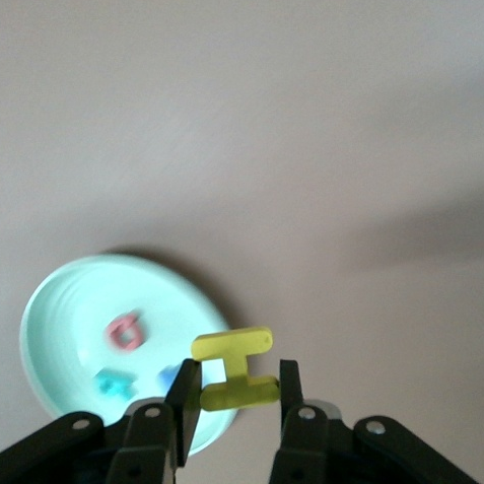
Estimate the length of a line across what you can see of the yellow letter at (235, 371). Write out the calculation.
Actual size: about 2.9 cm
Edges: (229, 331), (242, 408)
Size in pixels = sqrt((242 - 229)^2 + (408 - 331)^2) = 78 px
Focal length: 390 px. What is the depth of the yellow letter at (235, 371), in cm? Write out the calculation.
Depth = focal length * actual size / size in pixels = 390 * 2.9 / 78 = 14.5 cm
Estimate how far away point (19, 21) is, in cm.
29.0
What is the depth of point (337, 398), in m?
0.334
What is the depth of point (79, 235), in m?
0.335
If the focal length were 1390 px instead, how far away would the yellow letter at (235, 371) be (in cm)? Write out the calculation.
Depth = focal length * actual size / size in pixels = 1390 * 2.9 / 78 = 51.7 cm
